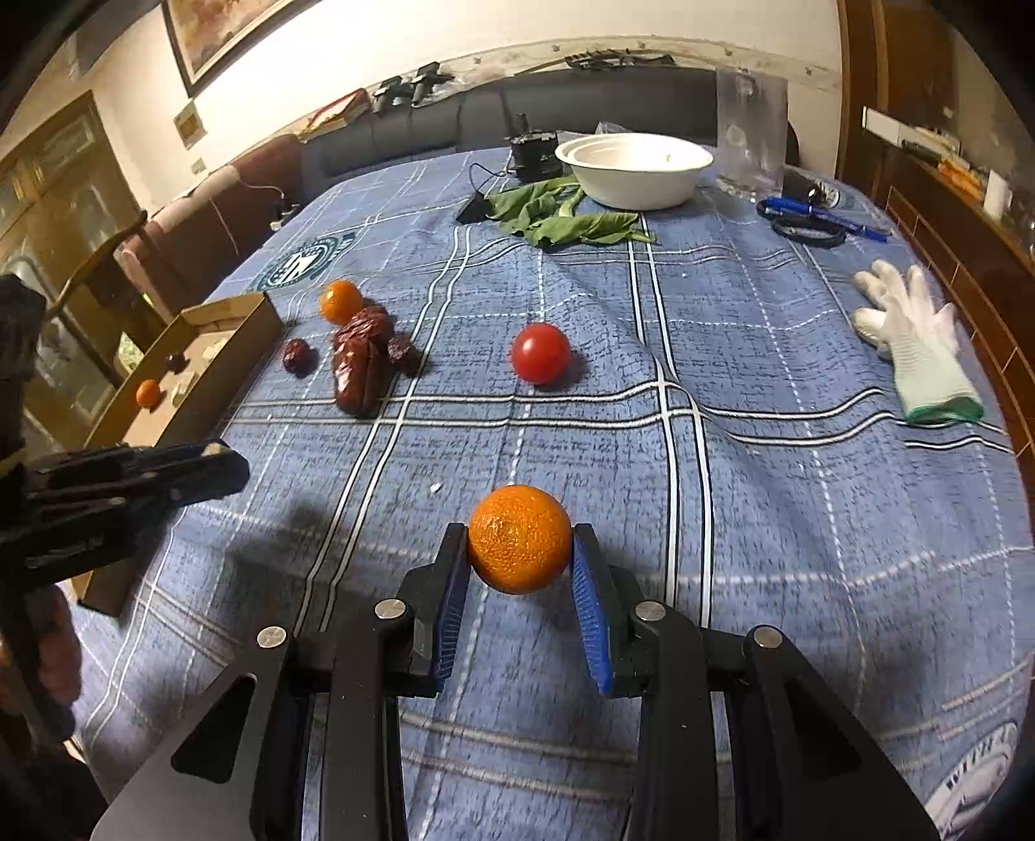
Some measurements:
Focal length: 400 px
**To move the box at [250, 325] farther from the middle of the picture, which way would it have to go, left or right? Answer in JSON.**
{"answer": "left"}

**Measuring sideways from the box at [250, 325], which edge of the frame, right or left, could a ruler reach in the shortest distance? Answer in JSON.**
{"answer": "left"}

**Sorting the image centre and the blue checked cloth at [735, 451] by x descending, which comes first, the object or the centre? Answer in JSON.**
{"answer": "the object"}

